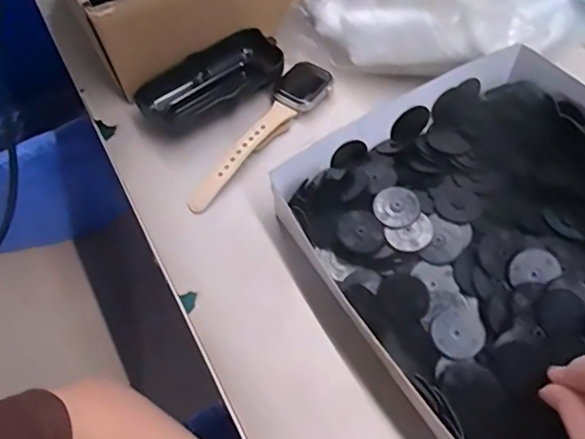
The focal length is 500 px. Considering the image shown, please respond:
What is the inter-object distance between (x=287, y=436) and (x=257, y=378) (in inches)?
1.37

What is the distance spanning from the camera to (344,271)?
11.59 inches

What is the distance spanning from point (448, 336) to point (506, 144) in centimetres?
13.8

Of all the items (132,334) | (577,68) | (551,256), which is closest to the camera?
(551,256)

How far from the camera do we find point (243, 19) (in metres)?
0.381

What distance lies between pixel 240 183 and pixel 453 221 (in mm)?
143

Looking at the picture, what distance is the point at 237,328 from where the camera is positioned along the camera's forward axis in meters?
0.300

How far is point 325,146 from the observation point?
318mm

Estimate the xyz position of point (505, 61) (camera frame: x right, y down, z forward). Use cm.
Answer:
(14.8, -11.0, 35.0)

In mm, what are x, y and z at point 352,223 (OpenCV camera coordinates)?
(35, 2, 292)

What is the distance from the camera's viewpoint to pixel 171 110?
381 millimetres

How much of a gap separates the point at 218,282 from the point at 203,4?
0.643 feet

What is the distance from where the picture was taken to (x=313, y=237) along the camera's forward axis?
0.993 ft

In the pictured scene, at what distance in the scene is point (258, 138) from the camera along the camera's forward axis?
0.356m

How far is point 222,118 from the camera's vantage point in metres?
0.380

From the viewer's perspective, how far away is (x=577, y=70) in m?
0.387

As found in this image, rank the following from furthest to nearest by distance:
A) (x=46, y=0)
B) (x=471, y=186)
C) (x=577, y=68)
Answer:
(x=46, y=0)
(x=577, y=68)
(x=471, y=186)

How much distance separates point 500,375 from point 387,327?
0.198ft

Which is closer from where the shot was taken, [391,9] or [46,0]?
[391,9]

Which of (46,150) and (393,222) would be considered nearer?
(393,222)

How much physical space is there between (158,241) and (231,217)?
50 millimetres

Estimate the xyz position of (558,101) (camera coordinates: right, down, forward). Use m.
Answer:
(0.178, -0.079, 0.336)

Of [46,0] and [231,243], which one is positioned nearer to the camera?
[231,243]
